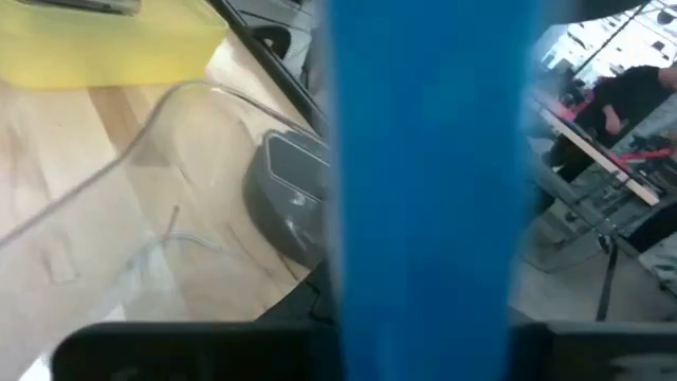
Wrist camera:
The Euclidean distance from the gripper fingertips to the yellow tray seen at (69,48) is 11 inches.
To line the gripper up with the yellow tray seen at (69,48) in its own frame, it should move 8 inches to the left and 3 inches up.
